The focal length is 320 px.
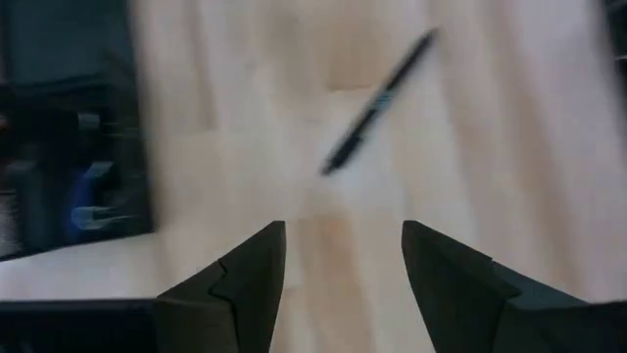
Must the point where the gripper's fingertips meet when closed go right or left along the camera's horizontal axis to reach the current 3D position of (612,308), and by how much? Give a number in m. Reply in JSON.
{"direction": "right", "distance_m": 0.026}

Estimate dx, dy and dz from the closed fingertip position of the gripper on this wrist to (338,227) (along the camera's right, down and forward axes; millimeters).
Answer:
(7, 18, 132)

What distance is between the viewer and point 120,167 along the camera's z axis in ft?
0.733

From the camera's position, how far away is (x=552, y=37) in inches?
10.03

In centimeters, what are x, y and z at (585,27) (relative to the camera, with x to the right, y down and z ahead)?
(21.9, -12.3, 25.6)

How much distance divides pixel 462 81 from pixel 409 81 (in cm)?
4.3

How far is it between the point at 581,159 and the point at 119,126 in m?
0.352

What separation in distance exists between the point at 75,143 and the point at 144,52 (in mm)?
86

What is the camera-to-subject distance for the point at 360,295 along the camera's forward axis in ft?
0.781

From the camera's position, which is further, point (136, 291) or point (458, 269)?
point (136, 291)

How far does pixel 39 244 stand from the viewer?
21.0 centimetres

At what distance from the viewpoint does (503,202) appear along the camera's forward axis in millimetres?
245

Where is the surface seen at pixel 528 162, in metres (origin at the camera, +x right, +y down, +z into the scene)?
(0.167, -0.014, 0.248)

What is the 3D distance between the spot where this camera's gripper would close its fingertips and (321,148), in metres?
0.143

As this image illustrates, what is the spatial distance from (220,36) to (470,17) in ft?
0.662

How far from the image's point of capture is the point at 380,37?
0.252 meters

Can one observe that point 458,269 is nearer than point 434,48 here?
Yes

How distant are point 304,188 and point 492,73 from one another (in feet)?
0.579

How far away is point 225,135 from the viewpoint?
0.803ft

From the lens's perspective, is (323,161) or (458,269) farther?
(323,161)

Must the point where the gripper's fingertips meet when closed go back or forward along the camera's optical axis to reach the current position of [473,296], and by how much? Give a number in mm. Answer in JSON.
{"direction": "back", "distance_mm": 44}

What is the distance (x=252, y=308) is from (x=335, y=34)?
0.234 m

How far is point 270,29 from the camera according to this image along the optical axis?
0.251 m

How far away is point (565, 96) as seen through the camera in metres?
0.252

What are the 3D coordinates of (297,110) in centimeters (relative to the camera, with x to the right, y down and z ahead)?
(-1.5, -5.4, 24.7)
